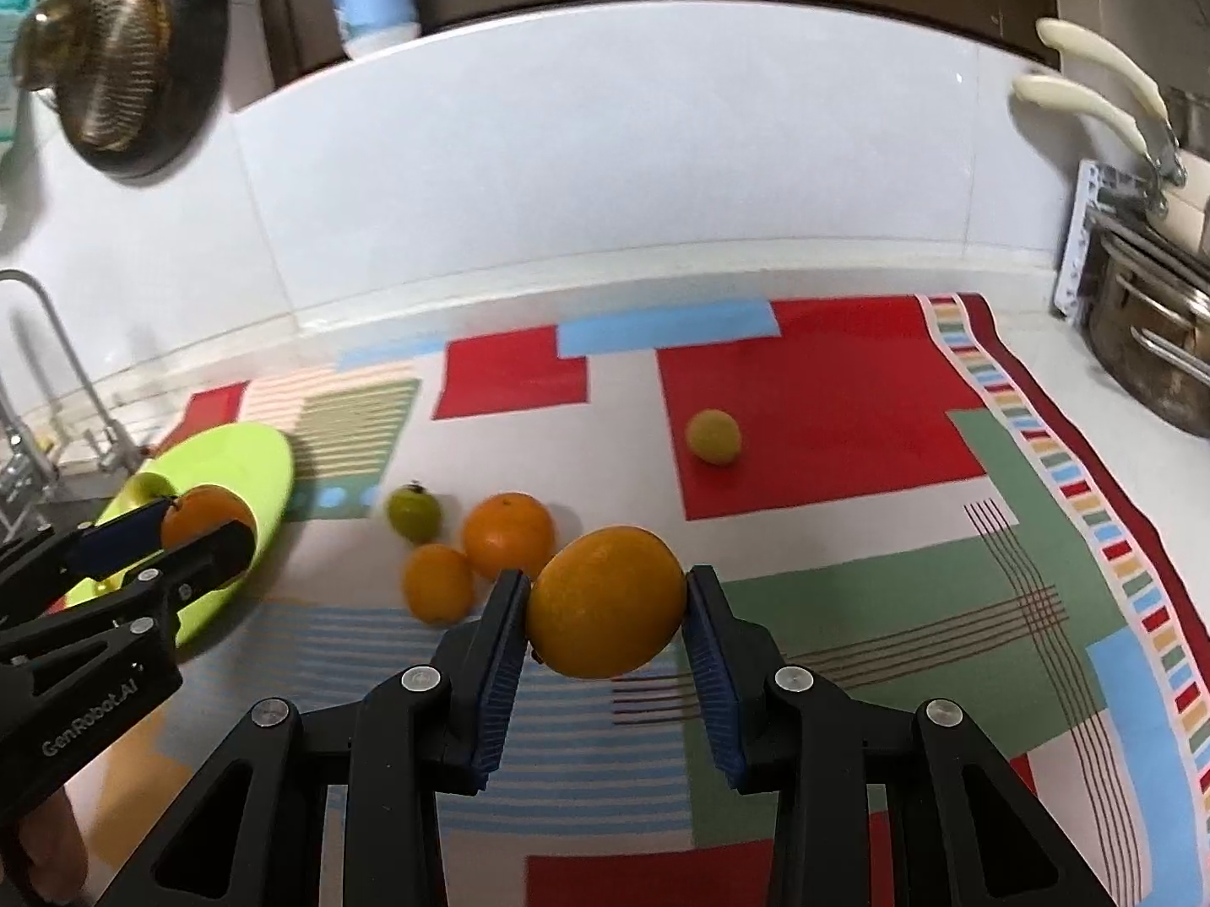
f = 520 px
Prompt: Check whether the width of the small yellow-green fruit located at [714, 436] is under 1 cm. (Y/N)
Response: N

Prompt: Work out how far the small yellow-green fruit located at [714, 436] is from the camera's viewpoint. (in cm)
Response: 26.4 cm or so.

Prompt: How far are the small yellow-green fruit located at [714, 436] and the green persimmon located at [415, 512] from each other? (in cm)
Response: Best guess: 15.6 cm.

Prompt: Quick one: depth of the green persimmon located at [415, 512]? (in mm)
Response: Roughly 243 mm.

